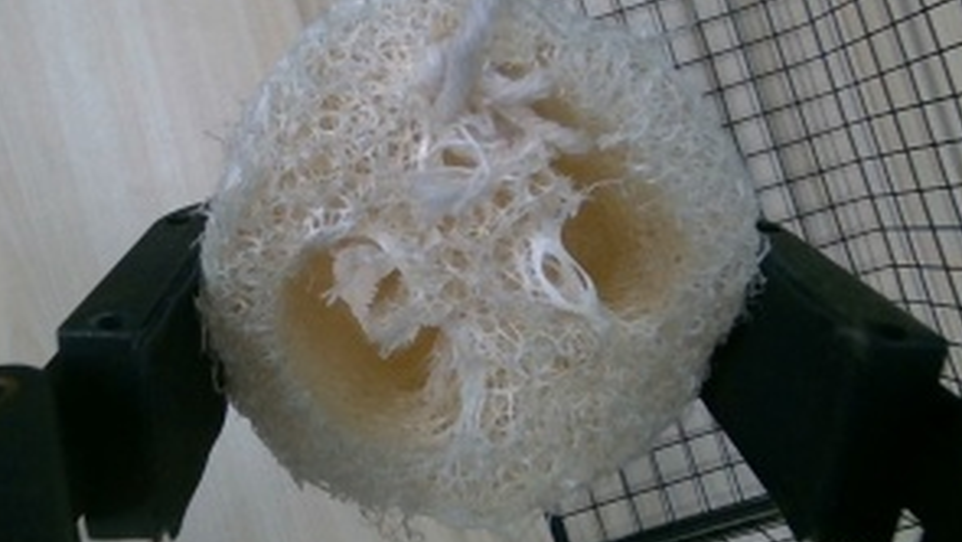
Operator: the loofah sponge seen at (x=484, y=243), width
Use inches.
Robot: ~2.1 in
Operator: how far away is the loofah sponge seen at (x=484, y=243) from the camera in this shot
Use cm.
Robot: ~6.7 cm
